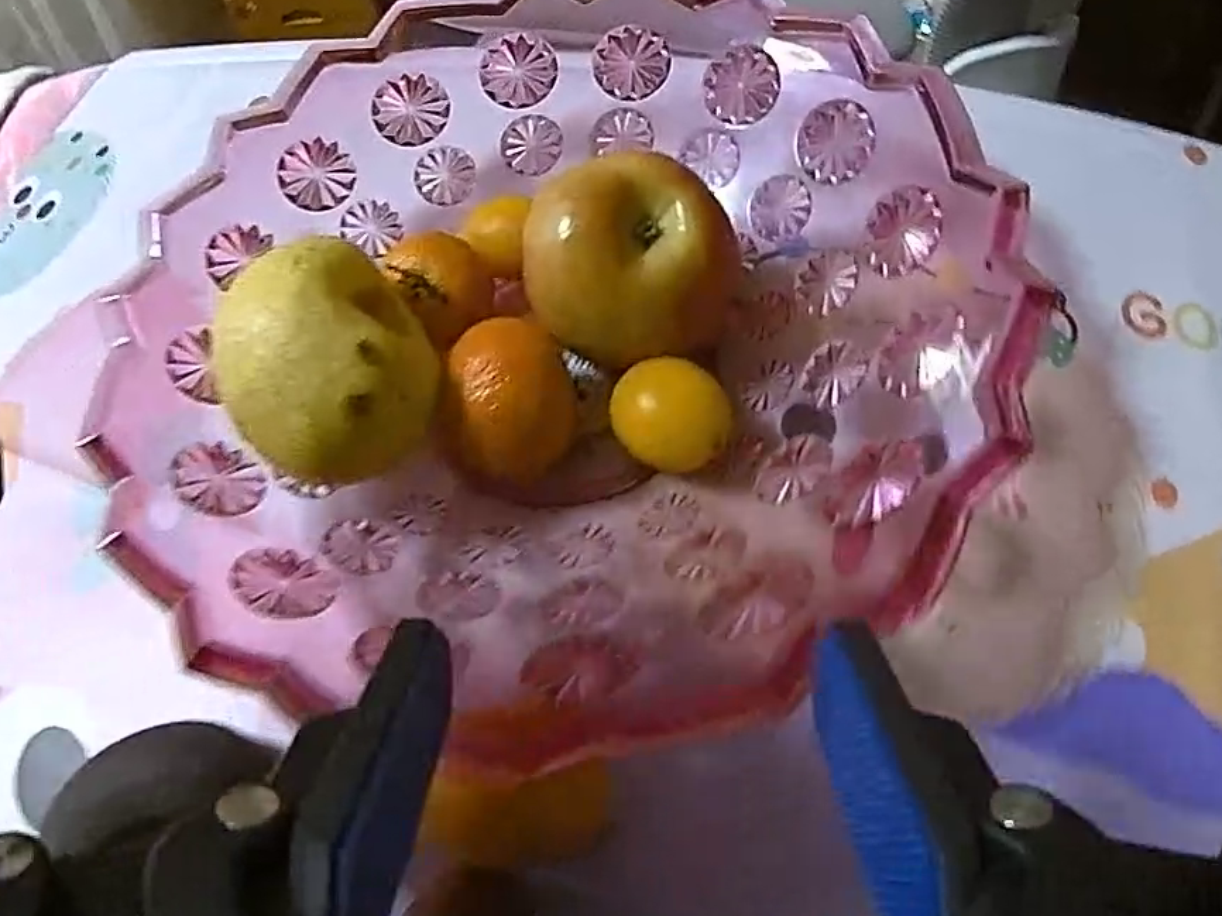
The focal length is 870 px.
- If the pink scalloped fruit bowl near 291,573 were laid flat and centered on top of the yellow pear, would it overhang the edges?
a) no
b) yes
- b
- The left gripper takes the pink scalloped fruit bowl near 291,573 and the right gripper takes the apple, both held across their width. Which gripper is closed further, right arm or left arm?
a) left arm
b) right arm
- b
- Tearing strips off a print of this image starting at its bottom, which of the yellow pear or the orange near 517,813 is torn away first?
a) the orange
b) the yellow pear
- a
- Making a two-panel strip of the yellow pear and the orange near 517,813 arranged as they are in the photo, which panel goes on the left, the orange near 517,813 or the yellow pear?
a) the yellow pear
b) the orange
- a
- With x counting up from the image's left edge, would assigning the apple's x to the yellow pear by mistake give an x that is too large or too small?
a) too large
b) too small
- a
